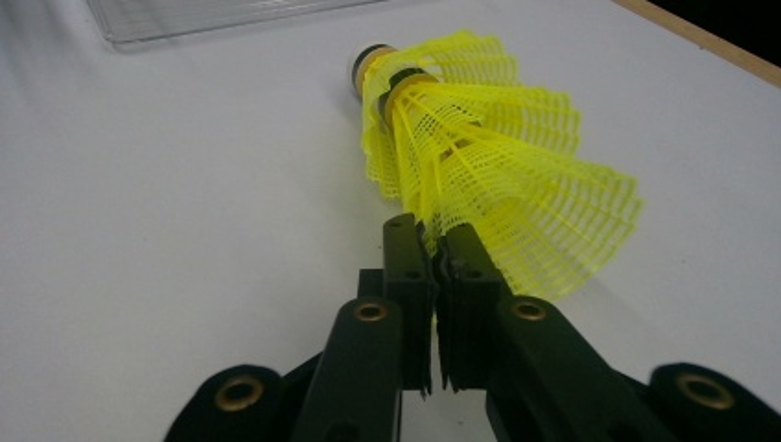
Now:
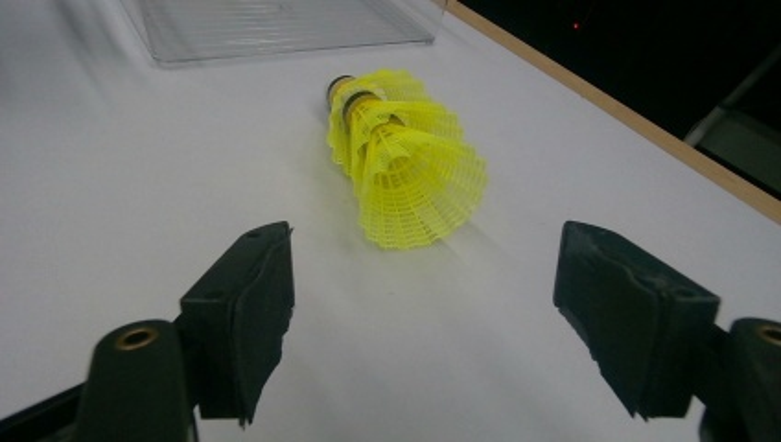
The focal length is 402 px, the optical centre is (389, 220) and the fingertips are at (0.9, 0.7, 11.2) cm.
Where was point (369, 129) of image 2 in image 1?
[427, 131]
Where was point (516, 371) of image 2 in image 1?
out of view
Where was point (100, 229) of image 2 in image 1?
out of view
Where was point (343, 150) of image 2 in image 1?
[380, 157]
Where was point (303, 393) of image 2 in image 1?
out of view
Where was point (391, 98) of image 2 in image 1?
[451, 79]
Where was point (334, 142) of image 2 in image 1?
[368, 146]
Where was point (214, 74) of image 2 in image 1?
[191, 55]
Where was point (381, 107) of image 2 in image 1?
[441, 94]
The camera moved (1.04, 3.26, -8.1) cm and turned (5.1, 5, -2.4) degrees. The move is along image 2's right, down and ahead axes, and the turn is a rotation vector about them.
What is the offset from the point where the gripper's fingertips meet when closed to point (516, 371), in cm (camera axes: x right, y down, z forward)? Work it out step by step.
Match in image 1: out of view, so can't triangulate
Depth by eye ≈ 17.6 cm
Right of the camera = (x - centre x) × depth / focal length = (516 - 389) × 17.6 / 402 = 5.6 cm
Down from the camera = (y - centre y) × depth / focal length = (371 - 220) × 17.6 / 402 = 6.6 cm
From the fingertips = (right, down, depth) - fingertips = (5.6, 6.6, 17.6) - (0.9, 0.7, 11.2) = (4.7, 5.9, 6.4) cm
Between the fingers? no
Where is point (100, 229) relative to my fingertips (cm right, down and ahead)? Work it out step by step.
Match in image 1: out of view, so can't triangulate
Depth by eye ≈ 17.6 cm
Right of the camera = (x - centre x) × depth / focal length = (100 - 389) × 17.6 / 402 = -12.7 cm
Down from the camera = (y - centre y) × depth / focal length = (229 - 220) × 17.6 / 402 = 0.4 cm
From the fingertips = (right, down, depth) - fingertips = (-12.7, 0.4, 17.6) - (0.9, 0.7, 11.2) = (-13.6, -0.3, 6.4) cm
Between the fingers? no
